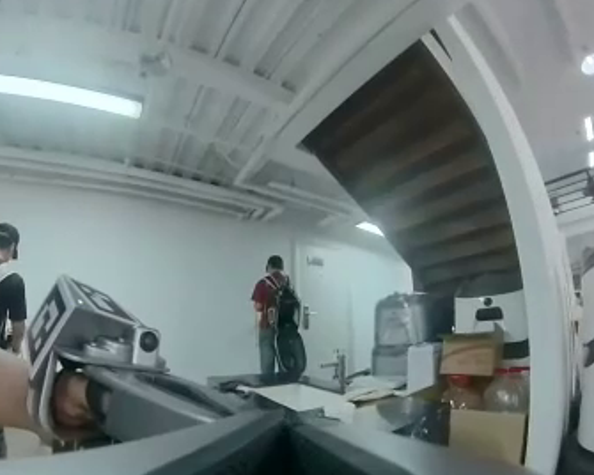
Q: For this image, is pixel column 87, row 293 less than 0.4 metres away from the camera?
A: Yes
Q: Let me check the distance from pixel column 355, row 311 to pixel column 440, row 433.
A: 3.44 metres
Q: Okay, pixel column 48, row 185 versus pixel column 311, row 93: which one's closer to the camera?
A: Pixel column 311, row 93
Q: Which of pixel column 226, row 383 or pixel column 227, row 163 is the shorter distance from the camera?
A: Pixel column 226, row 383
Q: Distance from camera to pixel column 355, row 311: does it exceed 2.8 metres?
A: Yes
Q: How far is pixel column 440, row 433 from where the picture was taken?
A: 0.63 metres
